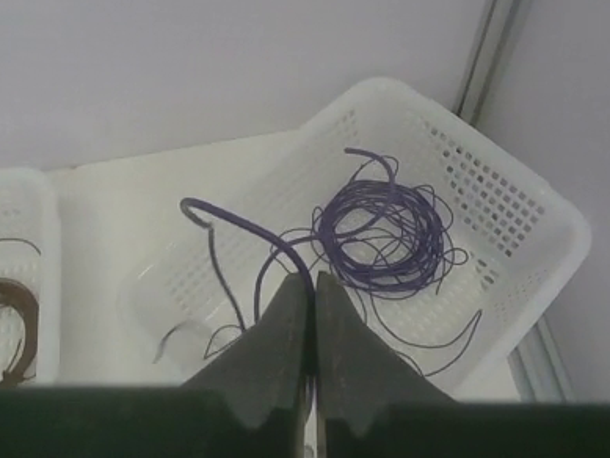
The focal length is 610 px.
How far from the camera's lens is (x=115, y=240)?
64.7 cm

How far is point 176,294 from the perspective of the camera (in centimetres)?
55.7

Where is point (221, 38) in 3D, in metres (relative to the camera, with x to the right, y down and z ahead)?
(-0.077, -0.176, 0.563)

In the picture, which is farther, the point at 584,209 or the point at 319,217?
the point at 319,217

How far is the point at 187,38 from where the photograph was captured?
1.821ft

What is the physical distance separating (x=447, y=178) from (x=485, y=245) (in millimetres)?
79

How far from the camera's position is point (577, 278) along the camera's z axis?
56.4cm

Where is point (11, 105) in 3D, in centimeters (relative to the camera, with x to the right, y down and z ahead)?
(-28.1, -11.8, 58.5)

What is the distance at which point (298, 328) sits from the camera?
0.347ft

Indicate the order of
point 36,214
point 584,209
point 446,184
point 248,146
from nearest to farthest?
point 584,209, point 36,214, point 446,184, point 248,146

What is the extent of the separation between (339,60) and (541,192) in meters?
0.24

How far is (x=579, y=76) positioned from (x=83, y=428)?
0.54m

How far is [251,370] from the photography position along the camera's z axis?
87 mm

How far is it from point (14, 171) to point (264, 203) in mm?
232

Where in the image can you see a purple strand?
(242, 221)

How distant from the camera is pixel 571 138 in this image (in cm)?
53.3

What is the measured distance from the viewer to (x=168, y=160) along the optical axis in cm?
69.2

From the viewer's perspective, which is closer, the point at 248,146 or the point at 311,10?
the point at 311,10
